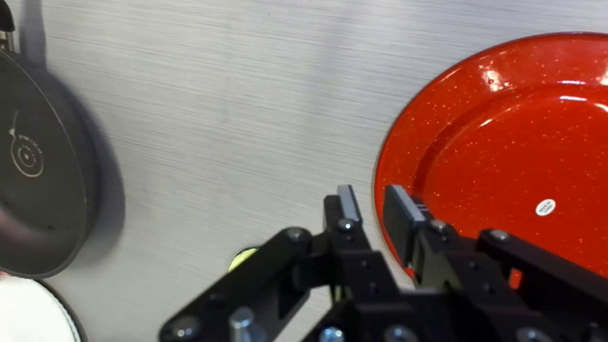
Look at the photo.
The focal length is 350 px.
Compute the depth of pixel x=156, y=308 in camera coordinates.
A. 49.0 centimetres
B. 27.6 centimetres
A
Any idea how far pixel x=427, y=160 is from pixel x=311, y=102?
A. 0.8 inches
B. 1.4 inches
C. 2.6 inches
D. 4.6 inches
D
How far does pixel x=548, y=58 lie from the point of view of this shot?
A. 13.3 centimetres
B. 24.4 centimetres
B
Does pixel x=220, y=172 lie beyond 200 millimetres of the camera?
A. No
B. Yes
B
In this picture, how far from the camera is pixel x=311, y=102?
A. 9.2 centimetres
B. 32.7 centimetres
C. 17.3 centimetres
B
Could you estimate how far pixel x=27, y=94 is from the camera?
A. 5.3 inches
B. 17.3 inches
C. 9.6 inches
B
